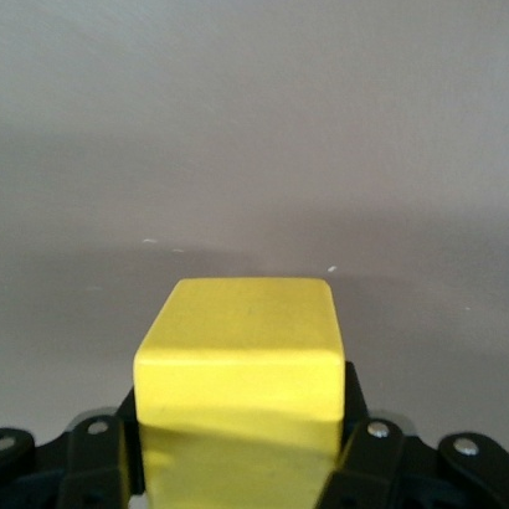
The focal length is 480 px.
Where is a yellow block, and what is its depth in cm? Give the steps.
Position in the image: (240, 359)
Edge pixels: (135, 393), (343, 393)
Size in the image = 343 - 135 = 208 px
Physical size ≈ 5.0 cm
Distance = focal length * physical size / size in the image = 480 * 5.0 / 208 = 11.5 cm
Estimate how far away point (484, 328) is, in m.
0.213
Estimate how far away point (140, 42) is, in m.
0.192
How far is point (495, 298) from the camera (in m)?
0.210
